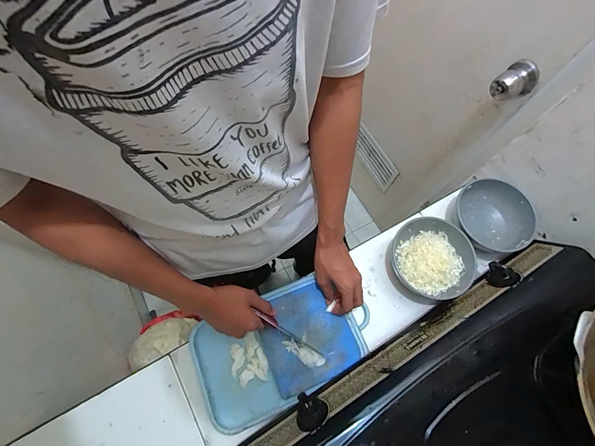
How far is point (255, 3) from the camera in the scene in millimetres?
202

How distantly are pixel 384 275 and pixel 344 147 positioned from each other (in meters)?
0.334

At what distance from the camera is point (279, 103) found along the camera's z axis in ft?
0.952

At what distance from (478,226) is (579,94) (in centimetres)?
29.4

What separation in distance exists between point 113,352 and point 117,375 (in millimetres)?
78

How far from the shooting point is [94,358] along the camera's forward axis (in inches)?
35.39

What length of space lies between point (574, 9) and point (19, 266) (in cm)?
135.5

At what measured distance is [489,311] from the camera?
51.9cm

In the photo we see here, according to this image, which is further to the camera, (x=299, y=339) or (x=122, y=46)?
(x=299, y=339)

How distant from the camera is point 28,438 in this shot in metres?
0.551

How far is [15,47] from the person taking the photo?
0.565 feet

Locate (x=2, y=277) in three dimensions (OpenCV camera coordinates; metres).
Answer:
(-0.741, 0.138, 0.757)

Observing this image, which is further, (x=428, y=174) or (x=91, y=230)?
(x=428, y=174)

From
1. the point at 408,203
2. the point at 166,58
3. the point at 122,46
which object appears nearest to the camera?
the point at 122,46

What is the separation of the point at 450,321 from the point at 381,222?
976 mm

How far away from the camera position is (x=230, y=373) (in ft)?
1.848

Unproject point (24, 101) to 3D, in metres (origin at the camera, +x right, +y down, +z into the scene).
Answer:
(-0.180, -0.080, 0.198)

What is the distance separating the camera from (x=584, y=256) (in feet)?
1.768

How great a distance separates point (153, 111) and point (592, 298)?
0.693 m

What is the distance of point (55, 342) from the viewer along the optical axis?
80.2 centimetres

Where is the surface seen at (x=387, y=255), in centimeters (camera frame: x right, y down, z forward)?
(19.3, 7.1, 64.7)

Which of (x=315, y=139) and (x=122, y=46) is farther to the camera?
(x=315, y=139)

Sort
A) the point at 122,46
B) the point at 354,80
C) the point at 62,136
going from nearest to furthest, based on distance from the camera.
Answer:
the point at 122,46 → the point at 62,136 → the point at 354,80
